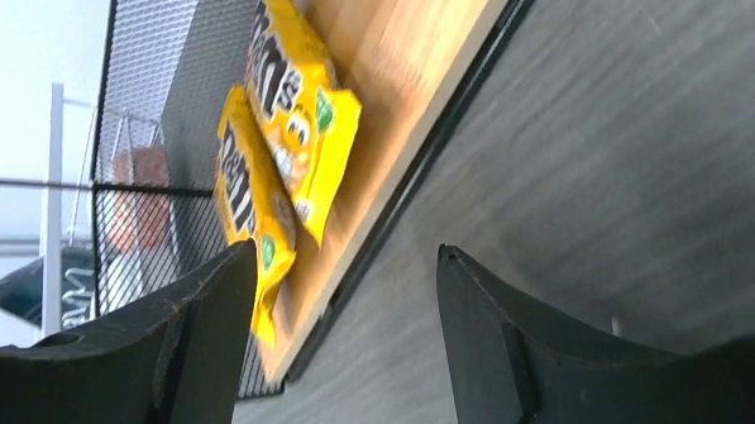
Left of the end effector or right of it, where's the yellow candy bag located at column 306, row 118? left
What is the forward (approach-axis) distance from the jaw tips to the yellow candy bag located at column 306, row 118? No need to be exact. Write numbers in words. six centimetres
